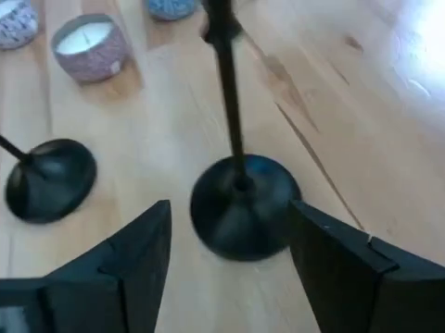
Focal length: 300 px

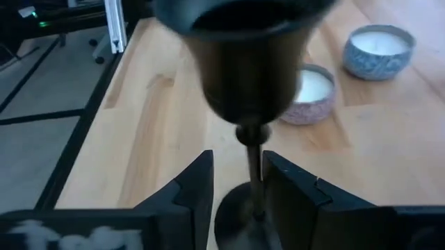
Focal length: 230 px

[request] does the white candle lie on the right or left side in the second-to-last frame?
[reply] left
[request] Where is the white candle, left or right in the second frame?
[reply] right
